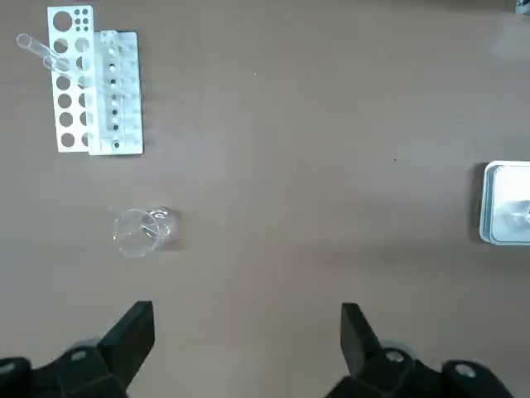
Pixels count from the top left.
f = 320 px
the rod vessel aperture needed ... 9 cm
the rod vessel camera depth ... 62 cm
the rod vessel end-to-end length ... 12 cm
